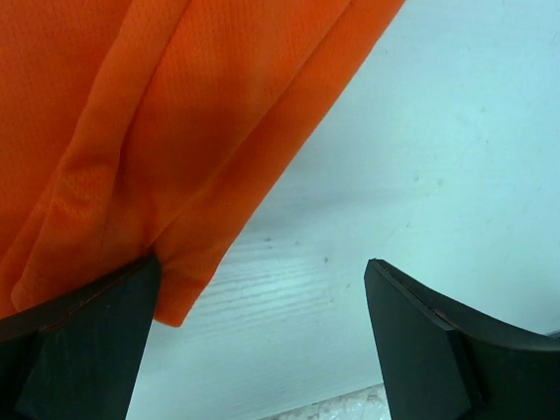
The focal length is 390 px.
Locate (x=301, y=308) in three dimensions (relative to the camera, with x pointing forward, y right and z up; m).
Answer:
(0.196, 0.011, -0.050)

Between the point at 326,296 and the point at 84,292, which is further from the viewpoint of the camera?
the point at 326,296

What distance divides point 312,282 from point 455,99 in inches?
4.31

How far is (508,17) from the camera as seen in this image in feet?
0.572

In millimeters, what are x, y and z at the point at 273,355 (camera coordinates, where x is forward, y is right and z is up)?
(202, -4, -77)

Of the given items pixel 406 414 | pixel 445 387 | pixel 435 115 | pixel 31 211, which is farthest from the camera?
pixel 435 115

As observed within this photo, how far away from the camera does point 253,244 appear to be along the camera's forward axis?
168mm

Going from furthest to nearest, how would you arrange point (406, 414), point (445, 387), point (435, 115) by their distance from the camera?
1. point (435, 115)
2. point (406, 414)
3. point (445, 387)

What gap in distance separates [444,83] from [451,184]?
0.178 feet

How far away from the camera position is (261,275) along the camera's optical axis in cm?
17.7

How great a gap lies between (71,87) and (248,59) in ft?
0.179

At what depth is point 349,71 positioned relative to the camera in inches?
5.66

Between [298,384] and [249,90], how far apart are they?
0.170 m

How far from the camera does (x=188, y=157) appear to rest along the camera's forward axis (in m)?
0.130

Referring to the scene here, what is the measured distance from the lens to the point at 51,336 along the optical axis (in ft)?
0.254

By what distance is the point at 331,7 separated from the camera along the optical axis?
0.130 m

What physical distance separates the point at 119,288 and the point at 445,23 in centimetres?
16.1

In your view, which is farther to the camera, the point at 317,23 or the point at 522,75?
the point at 522,75

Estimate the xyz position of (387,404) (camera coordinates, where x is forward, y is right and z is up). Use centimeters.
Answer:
(26.6, 7.5, -13.6)

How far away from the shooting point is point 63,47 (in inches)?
4.40

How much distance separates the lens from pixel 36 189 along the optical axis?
12.1 cm

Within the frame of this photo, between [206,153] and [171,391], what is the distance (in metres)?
0.124

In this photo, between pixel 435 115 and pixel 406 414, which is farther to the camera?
pixel 435 115
